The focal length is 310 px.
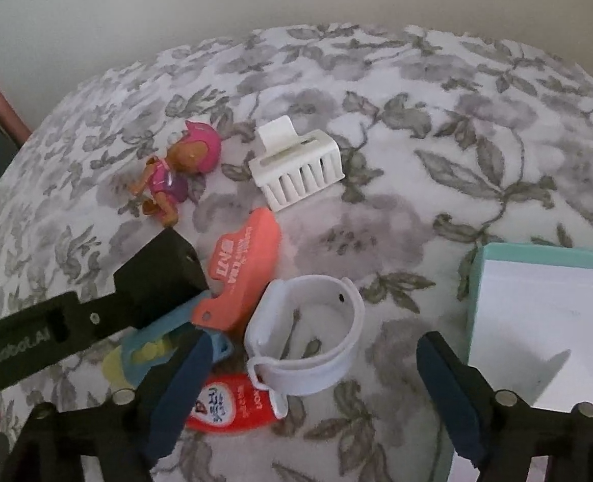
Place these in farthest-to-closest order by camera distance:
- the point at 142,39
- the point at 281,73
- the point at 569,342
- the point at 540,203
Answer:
the point at 142,39
the point at 281,73
the point at 540,203
the point at 569,342

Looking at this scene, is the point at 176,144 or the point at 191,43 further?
the point at 191,43

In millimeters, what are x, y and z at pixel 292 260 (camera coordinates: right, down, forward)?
(-2, 11, 175)

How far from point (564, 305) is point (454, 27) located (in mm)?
357

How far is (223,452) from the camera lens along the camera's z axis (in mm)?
129

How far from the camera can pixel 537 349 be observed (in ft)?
0.364

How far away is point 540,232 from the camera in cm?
14.0

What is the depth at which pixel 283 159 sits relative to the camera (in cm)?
17.5

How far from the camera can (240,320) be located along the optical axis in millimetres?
144

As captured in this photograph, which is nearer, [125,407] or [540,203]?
[125,407]

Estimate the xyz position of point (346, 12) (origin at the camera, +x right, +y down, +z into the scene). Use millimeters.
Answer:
(63, -306, 333)

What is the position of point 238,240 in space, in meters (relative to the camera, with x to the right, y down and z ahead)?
(-0.031, 0.000, 0.164)

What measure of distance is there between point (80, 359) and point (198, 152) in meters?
0.173

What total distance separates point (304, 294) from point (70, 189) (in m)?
0.317

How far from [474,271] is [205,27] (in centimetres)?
52.6

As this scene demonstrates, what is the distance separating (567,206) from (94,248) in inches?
13.89

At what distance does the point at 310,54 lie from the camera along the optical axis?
290 millimetres

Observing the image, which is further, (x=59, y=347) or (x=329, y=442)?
(x=329, y=442)

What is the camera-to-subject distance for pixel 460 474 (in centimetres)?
9.5

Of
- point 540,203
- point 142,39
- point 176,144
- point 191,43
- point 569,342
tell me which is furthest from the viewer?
point 142,39

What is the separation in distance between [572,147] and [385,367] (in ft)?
0.684

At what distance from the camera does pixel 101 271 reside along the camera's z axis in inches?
8.31

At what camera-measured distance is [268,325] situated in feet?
0.403
